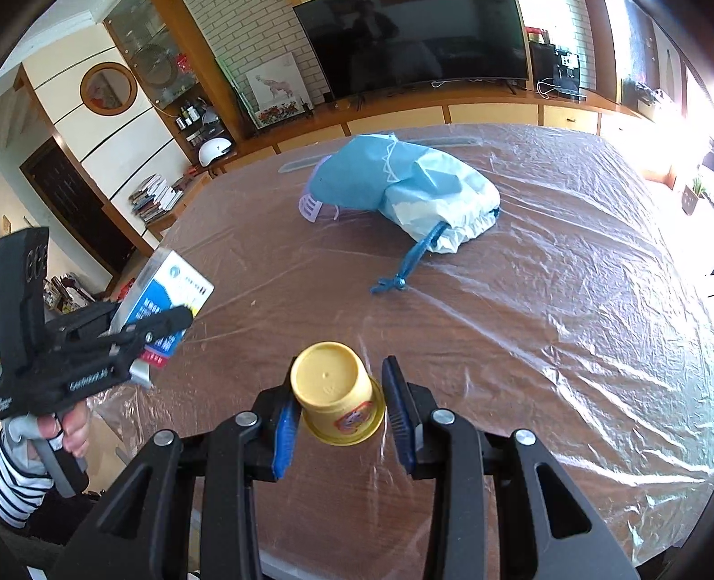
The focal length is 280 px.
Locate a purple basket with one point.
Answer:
(314, 207)

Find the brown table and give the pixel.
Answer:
(539, 312)

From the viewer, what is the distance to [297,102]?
58.26 inches

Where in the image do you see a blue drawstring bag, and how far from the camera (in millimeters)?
(404, 186), 166 millimeters

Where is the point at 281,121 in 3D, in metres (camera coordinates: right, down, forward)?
(-0.515, -1.182, 1.628)

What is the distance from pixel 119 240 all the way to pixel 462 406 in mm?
3244

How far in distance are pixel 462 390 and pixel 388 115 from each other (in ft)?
5.131

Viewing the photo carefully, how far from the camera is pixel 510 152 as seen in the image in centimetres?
24.5

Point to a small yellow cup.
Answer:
(336, 394)

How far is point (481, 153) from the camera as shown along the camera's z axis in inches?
10.05

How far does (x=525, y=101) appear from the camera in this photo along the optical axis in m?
1.074

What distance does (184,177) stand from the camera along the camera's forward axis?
1.689m

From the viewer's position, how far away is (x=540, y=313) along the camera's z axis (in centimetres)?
14.2

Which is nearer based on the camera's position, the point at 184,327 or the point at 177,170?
the point at 184,327

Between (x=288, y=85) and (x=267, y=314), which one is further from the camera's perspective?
(x=288, y=85)

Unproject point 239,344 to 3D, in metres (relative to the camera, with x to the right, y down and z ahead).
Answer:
(-0.090, 0.041, 0.196)

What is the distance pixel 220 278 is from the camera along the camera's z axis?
0.254 meters

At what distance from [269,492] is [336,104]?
6.423 feet

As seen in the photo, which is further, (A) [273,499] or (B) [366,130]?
(B) [366,130]

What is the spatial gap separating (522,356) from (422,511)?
98 millimetres

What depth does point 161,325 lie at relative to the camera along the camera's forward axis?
134 mm
